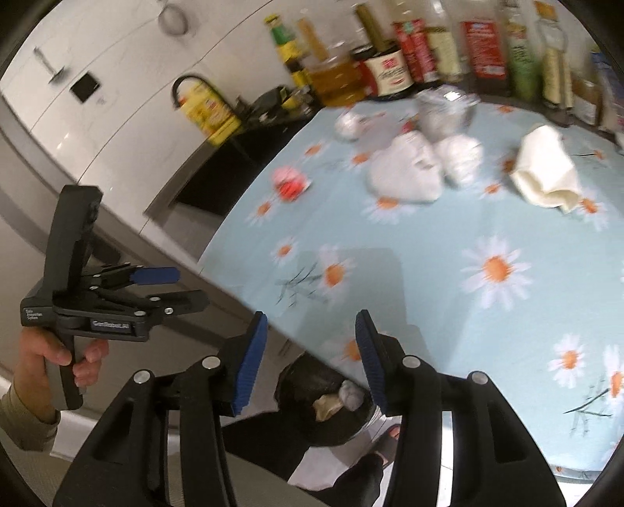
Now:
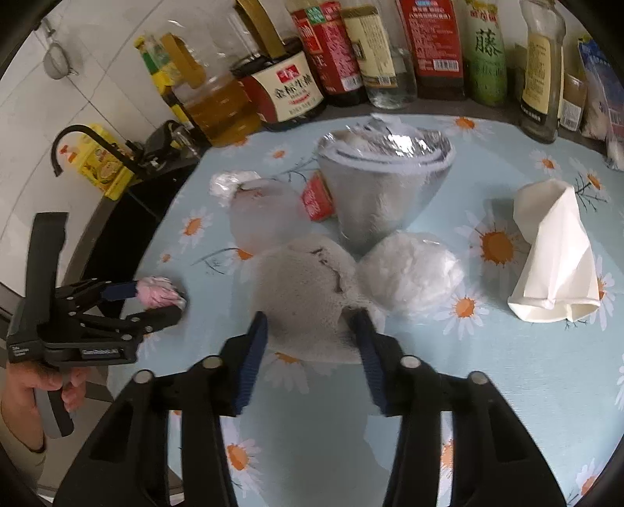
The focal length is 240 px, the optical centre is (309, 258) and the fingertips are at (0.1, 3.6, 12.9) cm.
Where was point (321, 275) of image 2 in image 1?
[409, 149]
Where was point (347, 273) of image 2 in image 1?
[427, 148]
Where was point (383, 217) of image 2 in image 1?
[444, 130]
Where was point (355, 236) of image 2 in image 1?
[431, 138]
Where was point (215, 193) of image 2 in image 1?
[340, 124]
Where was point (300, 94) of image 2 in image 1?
[397, 78]
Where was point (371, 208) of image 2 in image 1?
[439, 122]
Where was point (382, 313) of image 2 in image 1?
[442, 166]
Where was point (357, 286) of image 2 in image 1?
[430, 154]
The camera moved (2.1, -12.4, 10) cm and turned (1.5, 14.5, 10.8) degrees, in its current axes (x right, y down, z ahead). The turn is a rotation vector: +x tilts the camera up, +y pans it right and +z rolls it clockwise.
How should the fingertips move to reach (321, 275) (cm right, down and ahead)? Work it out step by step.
In image 1: (409, 149)
Lens distortion: too large to triangulate
Depth ≈ 12.1 cm
Right of the camera = (x − centre x) × depth ÷ focal length = (321 − 309) × 12.1 ÷ 240 = 0.6 cm
Down from the camera = (y − centre y) × depth ÷ focal length = (275 − 258) × 12.1 ÷ 240 = 0.9 cm
Offset = (right, down, depth) − fingertips = (0.6, 0.9, 12.1) − (0.1, 3.6, 12.9) = (0.5, -2.7, -0.8) cm
Would the fingertips close on that exact spot? no
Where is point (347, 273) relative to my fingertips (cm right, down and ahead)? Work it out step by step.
In image 1: (427, 148)
Lens distortion: too large to triangulate
Depth ≈ 11.8 cm
Right of the camera = (x − centre x) × depth ÷ focal length = (347 − 309) × 11.8 ÷ 240 = 1.9 cm
Down from the camera = (y − centre y) × depth ÷ focal length = (273 − 258) × 11.8 ÷ 240 = 0.7 cm
Offset = (right, down, depth) − fingertips = (1.9, 0.7, 11.8) − (0.1, 3.6, 12.9) = (1.8, -2.9, -1.1) cm
Would the fingertips close on that exact spot? no
